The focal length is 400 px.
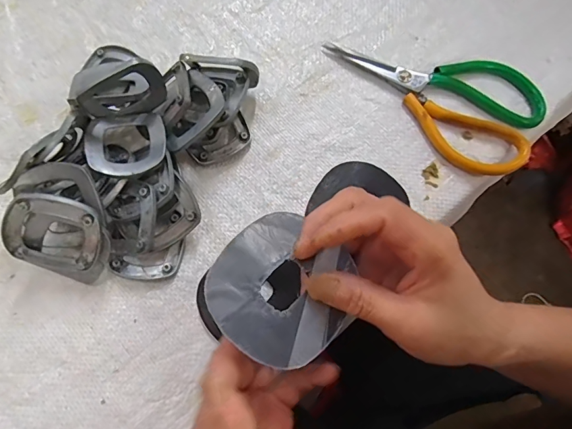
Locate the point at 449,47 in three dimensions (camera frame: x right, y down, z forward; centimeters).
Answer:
(15.1, -15.6, 38.9)

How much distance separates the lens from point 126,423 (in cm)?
27.0

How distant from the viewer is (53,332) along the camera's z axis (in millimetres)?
283

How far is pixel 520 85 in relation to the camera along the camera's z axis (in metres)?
0.380

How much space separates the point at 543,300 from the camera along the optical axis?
43.27 inches

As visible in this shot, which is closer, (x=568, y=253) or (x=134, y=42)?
(x=134, y=42)

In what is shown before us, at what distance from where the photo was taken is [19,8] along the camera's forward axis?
0.359m

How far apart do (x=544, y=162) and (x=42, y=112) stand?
1240 mm

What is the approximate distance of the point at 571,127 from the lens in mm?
1140

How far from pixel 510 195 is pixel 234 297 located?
3.736ft

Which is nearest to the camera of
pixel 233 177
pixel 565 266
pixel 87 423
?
pixel 87 423

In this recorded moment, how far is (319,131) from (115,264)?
0.200m

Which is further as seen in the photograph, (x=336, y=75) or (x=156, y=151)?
(x=336, y=75)

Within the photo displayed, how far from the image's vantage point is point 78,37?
35.8 cm

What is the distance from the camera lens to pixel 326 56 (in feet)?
1.220

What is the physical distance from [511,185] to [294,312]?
44.46 inches

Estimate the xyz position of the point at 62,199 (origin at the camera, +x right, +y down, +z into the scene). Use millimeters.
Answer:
(-146, -10, 253)

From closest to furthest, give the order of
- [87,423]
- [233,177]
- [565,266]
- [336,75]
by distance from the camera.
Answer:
[87,423] → [233,177] → [336,75] → [565,266]

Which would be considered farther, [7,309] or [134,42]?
[134,42]

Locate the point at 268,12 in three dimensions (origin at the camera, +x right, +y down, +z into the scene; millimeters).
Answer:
(-17, -192, 384)

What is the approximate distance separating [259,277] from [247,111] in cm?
17.8

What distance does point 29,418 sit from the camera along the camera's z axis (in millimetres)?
266

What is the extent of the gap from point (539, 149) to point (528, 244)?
0.840 feet
